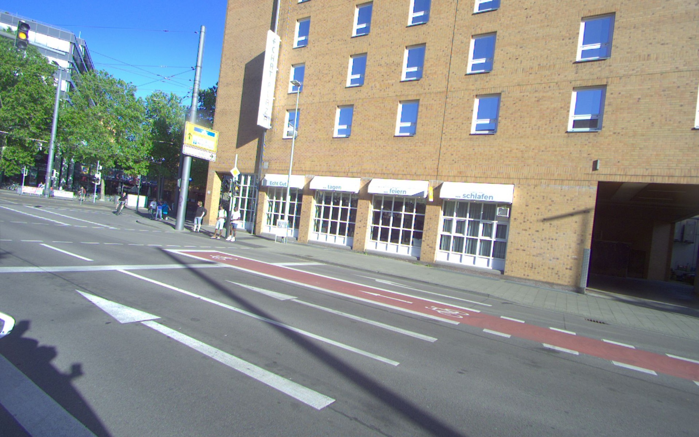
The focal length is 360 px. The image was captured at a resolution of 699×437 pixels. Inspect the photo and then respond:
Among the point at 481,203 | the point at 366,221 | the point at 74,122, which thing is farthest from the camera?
the point at 74,122

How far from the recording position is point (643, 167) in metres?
13.3

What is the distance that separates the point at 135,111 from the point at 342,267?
6307 cm

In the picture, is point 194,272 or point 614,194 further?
point 614,194

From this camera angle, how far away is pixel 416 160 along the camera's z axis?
17936mm

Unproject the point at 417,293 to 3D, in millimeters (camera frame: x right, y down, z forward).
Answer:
(1871, 1776, 10162)

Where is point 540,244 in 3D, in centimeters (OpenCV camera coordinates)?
(788, 66, 1492)

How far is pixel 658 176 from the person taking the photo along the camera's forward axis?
1310 centimetres

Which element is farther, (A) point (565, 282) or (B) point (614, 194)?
(B) point (614, 194)

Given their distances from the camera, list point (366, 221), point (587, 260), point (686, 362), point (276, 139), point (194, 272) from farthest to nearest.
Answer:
1. point (276, 139)
2. point (366, 221)
3. point (587, 260)
4. point (194, 272)
5. point (686, 362)

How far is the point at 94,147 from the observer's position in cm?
5253

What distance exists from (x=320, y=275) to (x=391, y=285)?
221 cm

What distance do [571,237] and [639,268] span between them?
17187mm

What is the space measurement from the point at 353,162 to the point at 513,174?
8.19 metres

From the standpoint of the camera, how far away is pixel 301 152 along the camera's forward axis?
21763 mm

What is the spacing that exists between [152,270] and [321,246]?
12.8m

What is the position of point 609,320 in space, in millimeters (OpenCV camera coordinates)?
(7127, 2448, 9883)

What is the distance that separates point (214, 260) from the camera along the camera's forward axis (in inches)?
444

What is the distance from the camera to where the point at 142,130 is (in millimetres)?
59546

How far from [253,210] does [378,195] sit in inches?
368

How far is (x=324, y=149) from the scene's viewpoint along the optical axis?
20.9 metres

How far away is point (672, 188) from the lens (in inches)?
554

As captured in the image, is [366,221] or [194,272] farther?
[366,221]
